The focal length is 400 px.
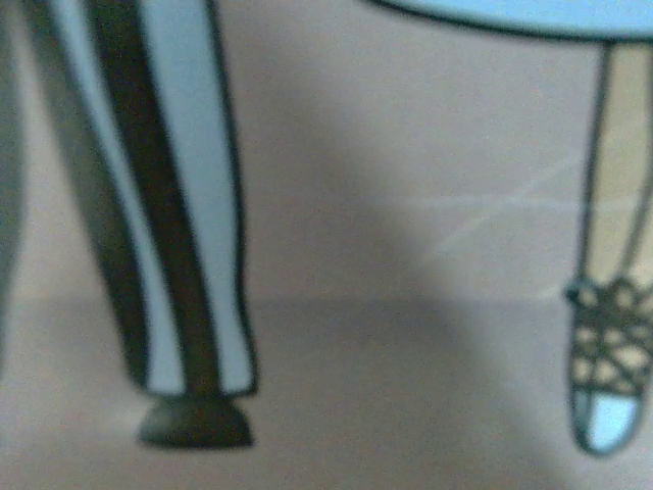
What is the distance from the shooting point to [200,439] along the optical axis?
0.05 metres

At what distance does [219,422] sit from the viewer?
0.05 m

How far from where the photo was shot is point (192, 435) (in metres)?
0.05
